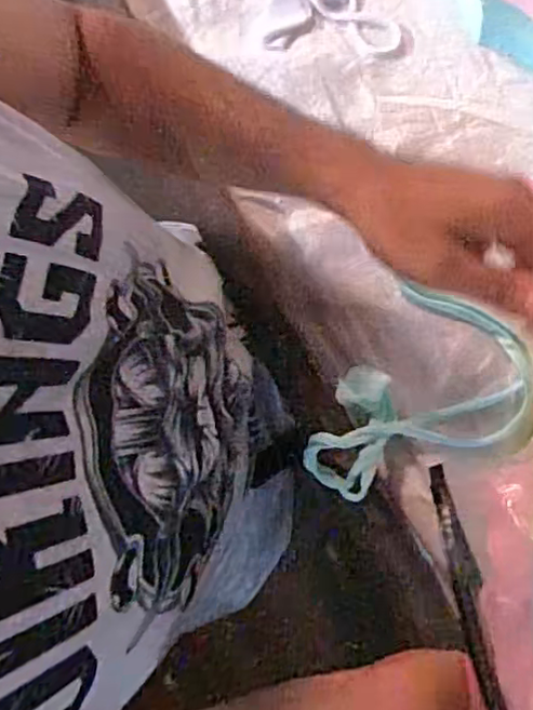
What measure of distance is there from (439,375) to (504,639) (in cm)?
22.0

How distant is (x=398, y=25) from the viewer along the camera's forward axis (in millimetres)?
547

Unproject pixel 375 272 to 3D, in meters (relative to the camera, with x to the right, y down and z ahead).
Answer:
(0.094, -0.073, 0.539)

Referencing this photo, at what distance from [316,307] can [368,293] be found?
0.160ft

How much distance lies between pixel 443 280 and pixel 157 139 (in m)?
0.198

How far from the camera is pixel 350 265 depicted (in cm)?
54.5

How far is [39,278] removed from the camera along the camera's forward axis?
29.0cm

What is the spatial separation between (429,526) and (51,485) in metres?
0.311

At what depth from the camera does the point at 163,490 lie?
37.4 cm

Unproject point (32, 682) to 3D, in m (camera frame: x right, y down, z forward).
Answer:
(-0.079, 0.112, 0.284)

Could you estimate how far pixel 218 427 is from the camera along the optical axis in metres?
0.447

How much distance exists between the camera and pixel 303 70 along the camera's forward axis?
559 mm

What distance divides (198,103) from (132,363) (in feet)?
0.519

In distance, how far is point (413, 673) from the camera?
38.4 centimetres

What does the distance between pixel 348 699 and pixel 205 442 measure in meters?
0.157

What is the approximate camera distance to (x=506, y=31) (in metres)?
0.511

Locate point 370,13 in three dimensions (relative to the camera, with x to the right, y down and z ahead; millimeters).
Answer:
(95, -314, 550)

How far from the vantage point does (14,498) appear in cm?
28.1
